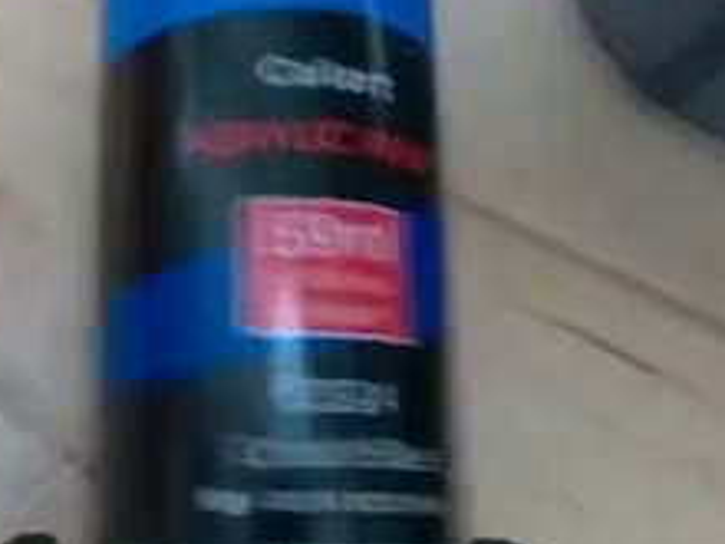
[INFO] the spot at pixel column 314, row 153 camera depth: 9.0cm
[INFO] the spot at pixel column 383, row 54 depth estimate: 9.6cm
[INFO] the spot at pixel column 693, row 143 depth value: 14.3cm
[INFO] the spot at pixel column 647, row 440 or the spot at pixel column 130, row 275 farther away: the spot at pixel column 647, row 440
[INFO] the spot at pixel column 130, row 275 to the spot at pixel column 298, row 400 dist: 1.8cm
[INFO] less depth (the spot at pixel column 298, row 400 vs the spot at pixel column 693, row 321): the spot at pixel column 298, row 400
